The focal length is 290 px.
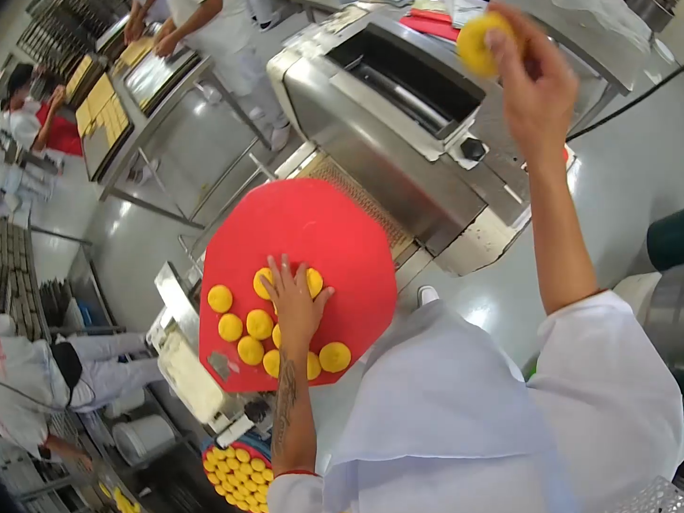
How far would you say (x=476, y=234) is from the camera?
437mm

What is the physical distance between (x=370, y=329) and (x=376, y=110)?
0.39 meters

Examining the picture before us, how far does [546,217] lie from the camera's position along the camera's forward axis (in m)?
0.24

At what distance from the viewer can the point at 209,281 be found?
2.022 ft

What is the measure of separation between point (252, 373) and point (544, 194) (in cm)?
60.0

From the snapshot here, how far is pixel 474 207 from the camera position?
43.7 cm

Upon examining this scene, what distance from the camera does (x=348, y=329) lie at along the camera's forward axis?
503 mm

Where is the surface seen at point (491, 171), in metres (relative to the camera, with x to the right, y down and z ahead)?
(0.254, -0.146, 0.435)

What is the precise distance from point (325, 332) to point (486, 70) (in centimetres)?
45.5

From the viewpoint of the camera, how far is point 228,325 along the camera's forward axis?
0.56 metres

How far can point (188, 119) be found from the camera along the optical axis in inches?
68.85

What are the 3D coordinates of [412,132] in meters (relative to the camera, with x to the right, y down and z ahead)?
(0.117, -0.211, 0.452)

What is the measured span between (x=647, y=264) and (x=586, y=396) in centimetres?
188.2

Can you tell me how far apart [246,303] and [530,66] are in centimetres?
57.1

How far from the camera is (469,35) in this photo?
0.17 m

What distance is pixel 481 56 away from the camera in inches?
6.74

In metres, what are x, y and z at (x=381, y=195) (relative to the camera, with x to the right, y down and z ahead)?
(0.091, -0.143, 0.663)
